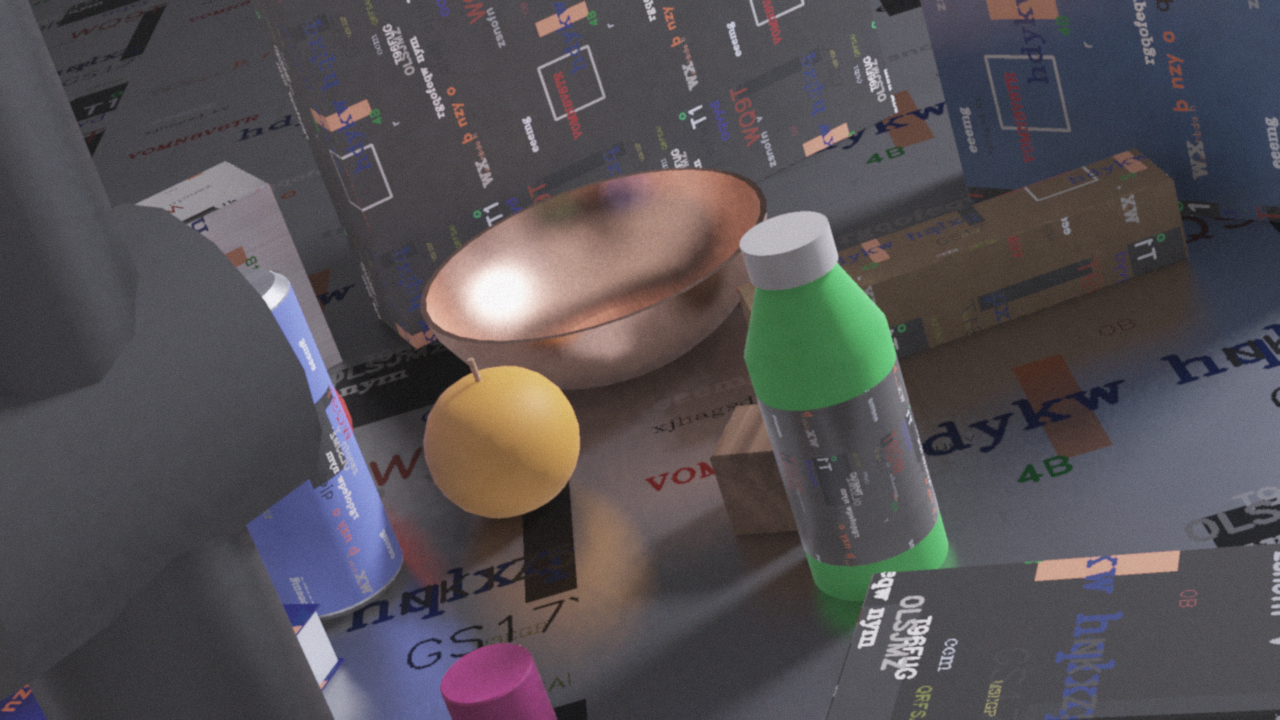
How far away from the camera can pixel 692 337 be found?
88.5 centimetres

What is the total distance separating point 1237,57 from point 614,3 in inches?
12.18

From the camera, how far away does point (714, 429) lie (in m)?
0.854

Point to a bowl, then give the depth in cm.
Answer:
(599, 277), 99.4 cm

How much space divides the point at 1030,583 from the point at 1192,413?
8.40 inches

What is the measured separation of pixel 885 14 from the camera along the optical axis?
1.238 m

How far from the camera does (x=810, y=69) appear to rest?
1064 millimetres

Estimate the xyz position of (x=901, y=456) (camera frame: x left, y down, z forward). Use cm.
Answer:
(-8.8, 3.3, 69.6)

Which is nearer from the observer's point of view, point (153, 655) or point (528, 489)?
point (153, 655)

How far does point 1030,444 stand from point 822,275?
14.5 centimetres

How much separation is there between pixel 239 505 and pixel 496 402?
26.5 cm

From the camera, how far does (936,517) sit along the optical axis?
717 millimetres

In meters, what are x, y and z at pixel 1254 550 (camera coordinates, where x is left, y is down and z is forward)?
(-0.165, 0.051, 0.554)

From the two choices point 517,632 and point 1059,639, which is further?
point 517,632

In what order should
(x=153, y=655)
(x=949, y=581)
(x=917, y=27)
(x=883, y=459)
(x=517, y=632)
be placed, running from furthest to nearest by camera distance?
(x=917, y=27), (x=517, y=632), (x=883, y=459), (x=949, y=581), (x=153, y=655)

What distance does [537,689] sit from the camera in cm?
65.6

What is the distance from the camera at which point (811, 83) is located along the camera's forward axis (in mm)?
1067

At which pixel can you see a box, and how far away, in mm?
[1017,252], 847 mm

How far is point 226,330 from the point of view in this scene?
536 mm
